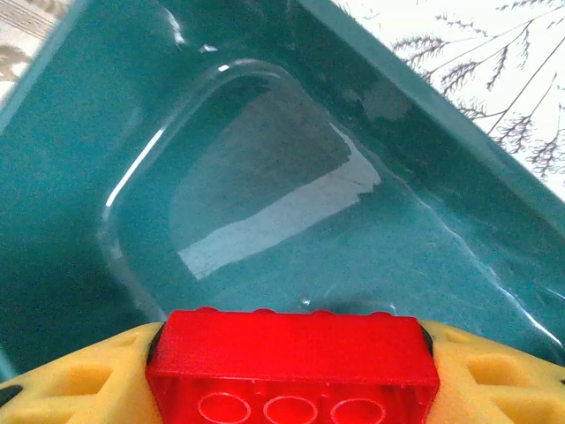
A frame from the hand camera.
Operator: Is the long red lego seen at (291, 364) in excess of 13 cm from the lens?
Robot: no
Operator: Is the surface at (373, 57) in excess of 17 cm from the lens?
Robot: no
Operator: Is the surface at (510, 242) in excess of 7.3 cm from the lens?
Robot: yes
Operator: Is the surface at (377, 168) in excess of 19 cm from the lens?
Robot: no
Operator: Is the surface at (221, 253) in excess of 20 cm from the lens?
Robot: no
Operator: Is the surface at (364, 188) in excess of 10 cm from the lens?
Robot: yes
Operator: Checking: how far is the long red lego seen at (291, 364) from the surface at (221, 253)? (in cm)
Robot: Somewhere around 10.7 cm.
